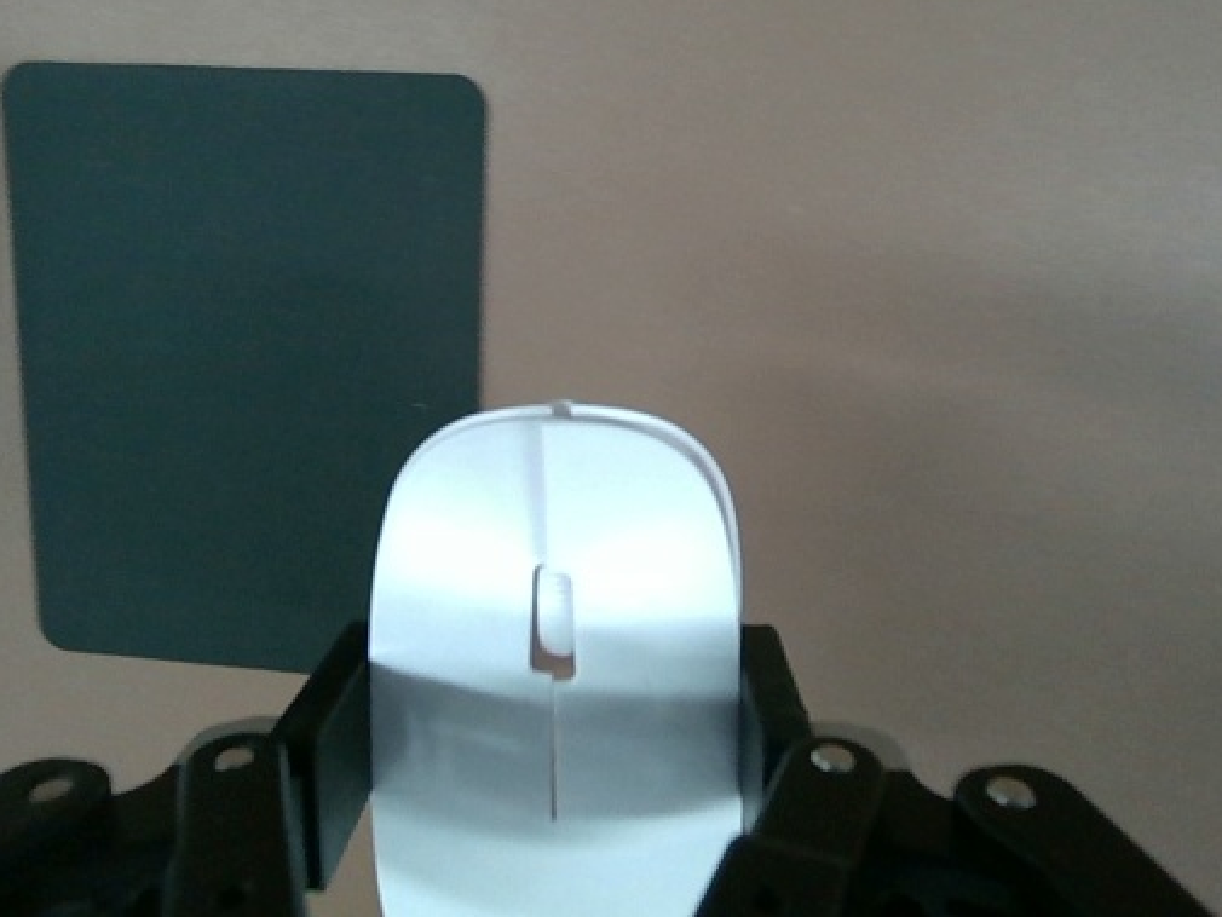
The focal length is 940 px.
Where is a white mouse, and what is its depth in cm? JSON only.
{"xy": [557, 666], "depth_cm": 13.9}
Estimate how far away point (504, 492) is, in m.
0.139
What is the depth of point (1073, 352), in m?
0.289
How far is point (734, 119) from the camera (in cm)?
28.6
